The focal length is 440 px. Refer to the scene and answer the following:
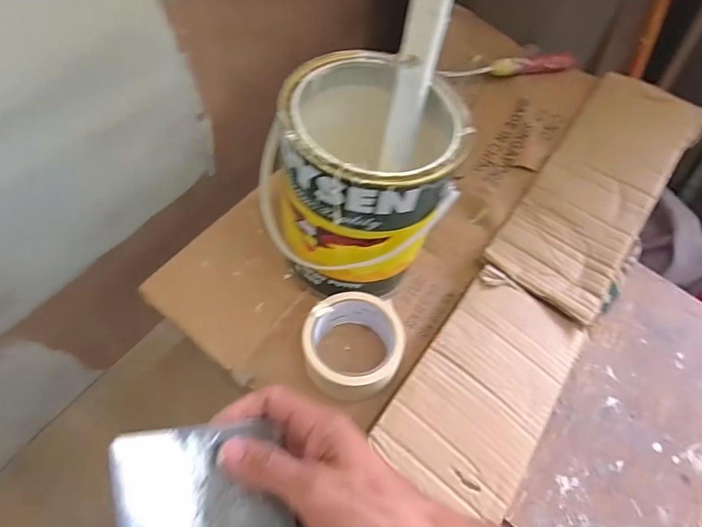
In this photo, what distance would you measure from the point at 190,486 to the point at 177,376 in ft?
2.13

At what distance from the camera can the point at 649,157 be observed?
566mm

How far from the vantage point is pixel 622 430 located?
0.58 m

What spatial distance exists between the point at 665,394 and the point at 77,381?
90.5cm

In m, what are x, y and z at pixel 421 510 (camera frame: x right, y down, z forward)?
(0.040, 0.142, 0.254)

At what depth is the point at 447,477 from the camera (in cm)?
38.6

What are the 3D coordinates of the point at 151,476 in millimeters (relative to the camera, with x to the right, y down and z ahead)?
(-111, 118, 246)

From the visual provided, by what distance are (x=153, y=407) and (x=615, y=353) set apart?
79.0 centimetres

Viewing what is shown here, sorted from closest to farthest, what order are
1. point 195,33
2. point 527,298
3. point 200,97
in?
point 527,298 → point 195,33 → point 200,97

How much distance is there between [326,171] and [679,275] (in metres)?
0.79

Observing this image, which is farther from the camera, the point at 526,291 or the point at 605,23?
the point at 605,23

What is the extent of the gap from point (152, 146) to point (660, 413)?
781 mm

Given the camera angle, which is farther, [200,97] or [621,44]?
[621,44]

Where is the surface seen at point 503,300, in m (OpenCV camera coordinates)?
(0.169, 0.041, 0.489)

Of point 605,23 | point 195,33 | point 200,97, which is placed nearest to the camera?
point 195,33

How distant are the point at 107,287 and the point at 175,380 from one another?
0.25m

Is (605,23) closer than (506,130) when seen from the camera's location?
No

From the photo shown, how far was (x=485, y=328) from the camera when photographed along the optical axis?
18.41 inches

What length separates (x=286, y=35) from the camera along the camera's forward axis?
70.7 cm

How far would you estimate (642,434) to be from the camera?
0.58 m

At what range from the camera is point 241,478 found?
263 mm

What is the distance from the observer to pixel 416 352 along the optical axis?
1.531 feet

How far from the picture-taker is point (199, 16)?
577 mm
